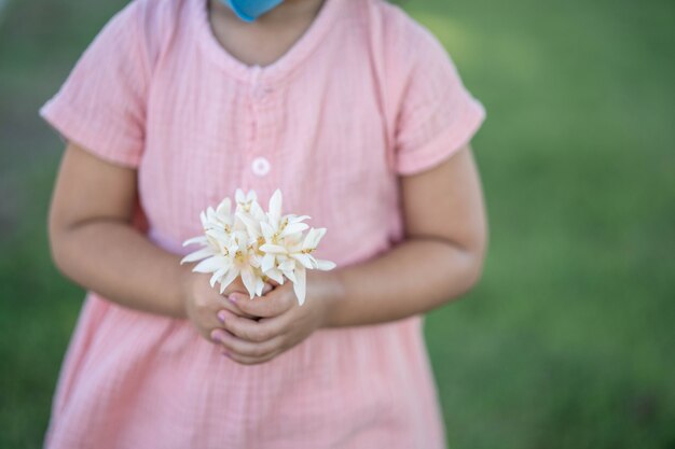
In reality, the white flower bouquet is 0.110 meters wide.
